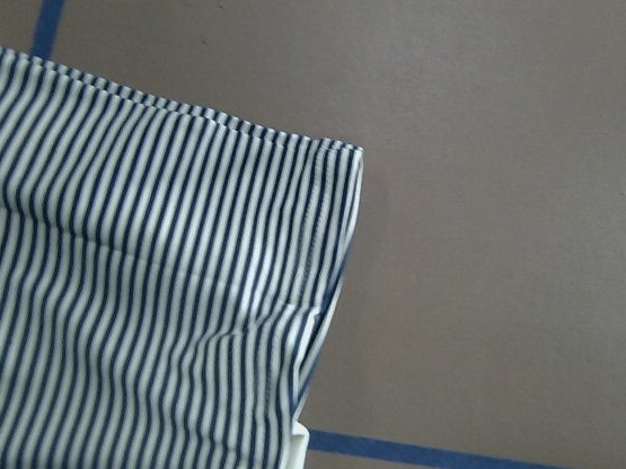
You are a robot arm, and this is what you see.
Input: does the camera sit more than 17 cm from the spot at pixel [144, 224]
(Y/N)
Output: Y.
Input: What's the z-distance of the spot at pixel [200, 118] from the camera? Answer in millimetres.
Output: 255 mm.
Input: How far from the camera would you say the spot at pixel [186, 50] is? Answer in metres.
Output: 0.26 m.
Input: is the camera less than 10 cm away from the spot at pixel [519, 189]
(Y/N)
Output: N.
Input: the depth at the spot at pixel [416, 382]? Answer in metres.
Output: 0.27 m.
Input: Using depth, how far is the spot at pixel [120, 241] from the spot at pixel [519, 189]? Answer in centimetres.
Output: 21 cm.
